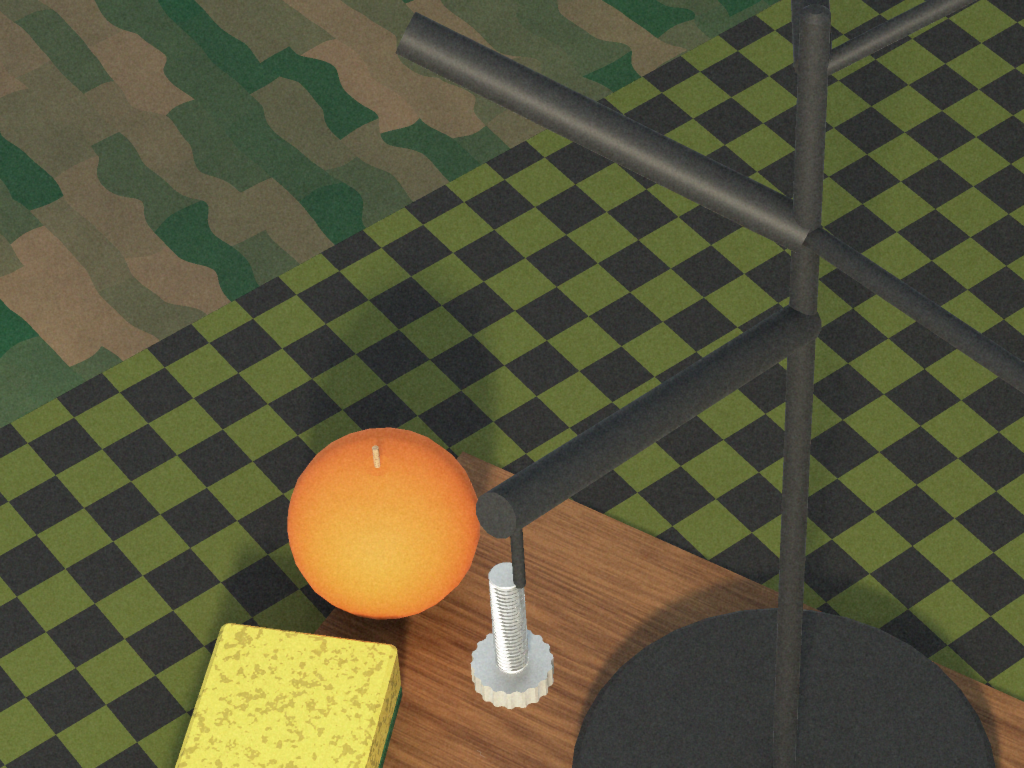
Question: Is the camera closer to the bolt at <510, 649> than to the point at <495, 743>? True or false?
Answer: true

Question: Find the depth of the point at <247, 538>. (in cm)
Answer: The camera is 120.6 centimeters from the point at <247, 538>.

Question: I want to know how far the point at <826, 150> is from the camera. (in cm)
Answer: 134.3 centimeters.

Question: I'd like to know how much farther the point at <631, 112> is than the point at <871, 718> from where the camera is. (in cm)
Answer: It's 25.1 centimeters deeper.

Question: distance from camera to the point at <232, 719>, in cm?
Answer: It's about 110.7 centimeters away.

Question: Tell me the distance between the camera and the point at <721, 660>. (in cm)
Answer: I'd estimate 113.6 centimeters.

